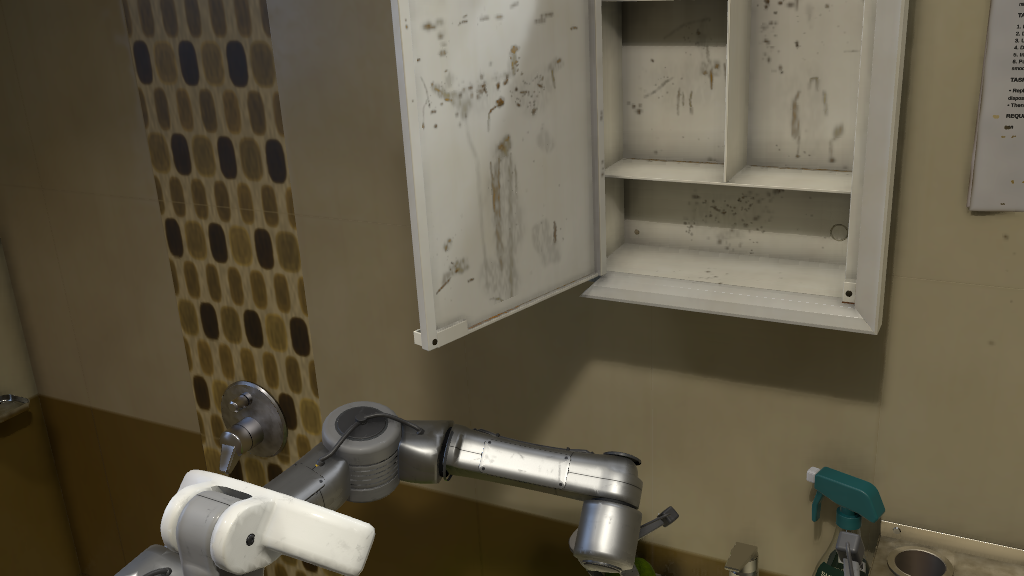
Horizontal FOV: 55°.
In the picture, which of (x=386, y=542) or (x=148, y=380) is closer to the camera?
(x=386, y=542)

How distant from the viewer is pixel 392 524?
169.5cm

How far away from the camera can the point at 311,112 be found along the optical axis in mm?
1481

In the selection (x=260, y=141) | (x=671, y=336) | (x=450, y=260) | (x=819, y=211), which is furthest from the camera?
(x=260, y=141)

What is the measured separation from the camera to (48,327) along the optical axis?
6.451 feet

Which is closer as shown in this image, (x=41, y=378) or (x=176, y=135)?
(x=176, y=135)

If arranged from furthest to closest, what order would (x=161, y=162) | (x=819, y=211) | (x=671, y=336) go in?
(x=161, y=162)
(x=671, y=336)
(x=819, y=211)

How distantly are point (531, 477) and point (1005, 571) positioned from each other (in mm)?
588

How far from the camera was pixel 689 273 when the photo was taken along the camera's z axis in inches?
46.47

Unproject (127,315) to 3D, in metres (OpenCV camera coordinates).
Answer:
(-0.723, 0.052, 1.840)

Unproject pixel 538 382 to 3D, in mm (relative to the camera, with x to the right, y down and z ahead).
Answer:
(39, 140, 1452)

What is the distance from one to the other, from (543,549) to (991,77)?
941 mm

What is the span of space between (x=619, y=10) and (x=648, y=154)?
18.2cm

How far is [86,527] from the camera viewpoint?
2143mm

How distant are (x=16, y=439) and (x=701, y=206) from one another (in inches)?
60.94

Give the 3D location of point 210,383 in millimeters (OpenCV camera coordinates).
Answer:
(-553, 175, 1794)

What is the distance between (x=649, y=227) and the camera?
128.2cm

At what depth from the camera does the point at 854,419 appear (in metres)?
1.24

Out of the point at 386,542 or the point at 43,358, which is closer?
the point at 386,542

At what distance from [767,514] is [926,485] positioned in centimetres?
21.6

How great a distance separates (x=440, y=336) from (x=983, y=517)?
0.72m

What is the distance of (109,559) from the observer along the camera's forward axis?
7.029ft

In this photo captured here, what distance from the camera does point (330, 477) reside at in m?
1.19
